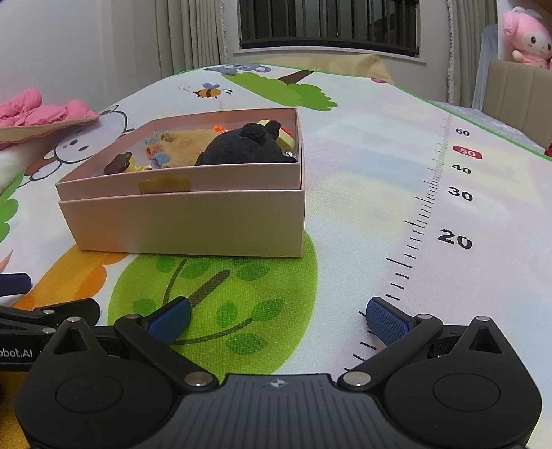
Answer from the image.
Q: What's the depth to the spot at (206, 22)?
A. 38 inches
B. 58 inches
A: B
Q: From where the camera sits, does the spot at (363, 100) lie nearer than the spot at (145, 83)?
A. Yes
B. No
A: A
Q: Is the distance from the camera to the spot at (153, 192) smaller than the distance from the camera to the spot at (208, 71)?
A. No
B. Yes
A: B
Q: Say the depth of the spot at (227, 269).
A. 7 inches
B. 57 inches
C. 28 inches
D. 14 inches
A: A
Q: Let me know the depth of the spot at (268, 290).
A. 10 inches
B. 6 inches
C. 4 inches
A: B
